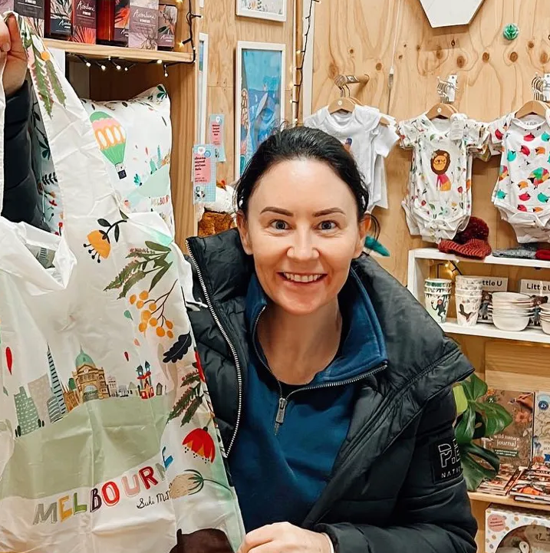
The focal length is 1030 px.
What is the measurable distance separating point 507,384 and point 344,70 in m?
1.28

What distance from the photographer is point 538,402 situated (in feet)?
11.9

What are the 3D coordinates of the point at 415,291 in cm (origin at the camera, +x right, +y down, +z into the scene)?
(50, 5, 372)

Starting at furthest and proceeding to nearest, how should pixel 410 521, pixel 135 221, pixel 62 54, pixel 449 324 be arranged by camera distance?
pixel 449 324, pixel 62 54, pixel 410 521, pixel 135 221

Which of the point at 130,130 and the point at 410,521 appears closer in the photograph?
the point at 410,521

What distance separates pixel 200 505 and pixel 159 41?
1.45m

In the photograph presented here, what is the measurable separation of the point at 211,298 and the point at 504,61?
2458 millimetres

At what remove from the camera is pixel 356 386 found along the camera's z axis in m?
1.37

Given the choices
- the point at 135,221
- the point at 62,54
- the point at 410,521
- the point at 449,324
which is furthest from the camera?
the point at 449,324

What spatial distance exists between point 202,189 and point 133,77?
13.2 inches

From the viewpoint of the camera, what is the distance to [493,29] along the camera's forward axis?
357cm

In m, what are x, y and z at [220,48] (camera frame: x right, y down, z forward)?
(-0.17, -0.72, 3.21)

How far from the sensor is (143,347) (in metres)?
1.19

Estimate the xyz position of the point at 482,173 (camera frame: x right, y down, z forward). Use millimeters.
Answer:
(718, -358, 3606)

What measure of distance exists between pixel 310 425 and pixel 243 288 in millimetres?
211

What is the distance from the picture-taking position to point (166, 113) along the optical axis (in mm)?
2438

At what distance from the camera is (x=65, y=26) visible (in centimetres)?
215

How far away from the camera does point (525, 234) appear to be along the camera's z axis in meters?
3.50

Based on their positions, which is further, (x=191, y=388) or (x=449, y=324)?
(x=449, y=324)

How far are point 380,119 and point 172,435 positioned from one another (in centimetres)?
257

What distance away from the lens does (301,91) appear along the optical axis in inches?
152

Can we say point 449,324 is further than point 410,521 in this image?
Yes

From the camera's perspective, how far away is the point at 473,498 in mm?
3347
